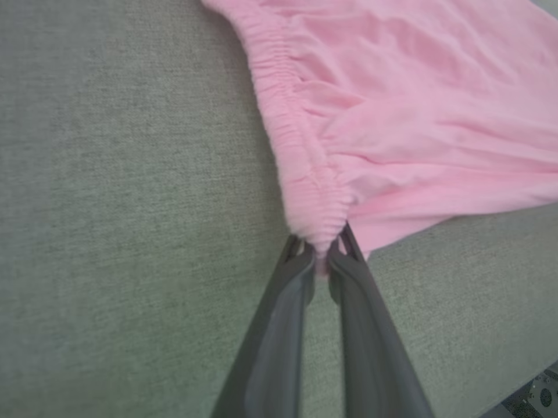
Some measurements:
Measured from the camera, the farther of point <406, 145> and point <151, 314> is point <406, 145>.
Point <243, 166> sits 12.9 cm from the camera.
The depth of point <327, 322> is 12.6 cm.
Looking through the camera, point <99, 353> is about 10.7 cm away.
Along the camera's viewing axis, point <6, 177> is 11.0 cm out.
The camera sees point <35, 181> at a depth of 11.2 cm.
The vector from point <151, 314> to point <35, 181> has a length of 6.6 cm.
Straight-line distance, point <243, 166> to point <6, 177>: 8.7 cm.
